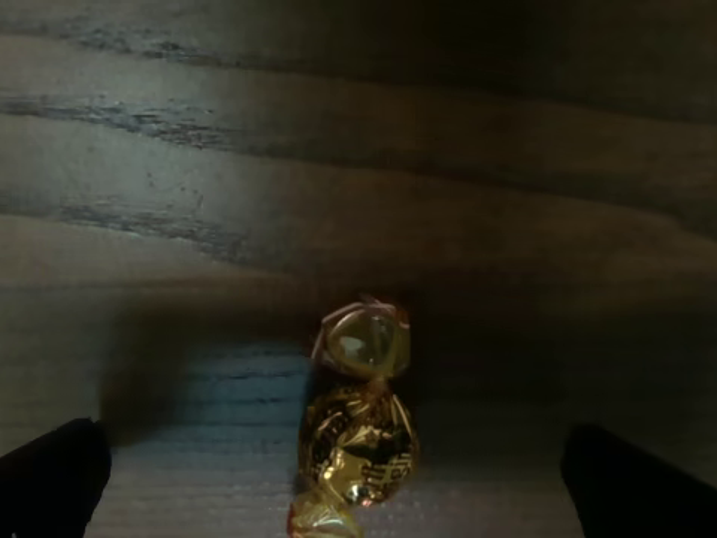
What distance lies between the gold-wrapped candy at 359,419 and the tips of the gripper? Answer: Approximately 1.3 centimeters.
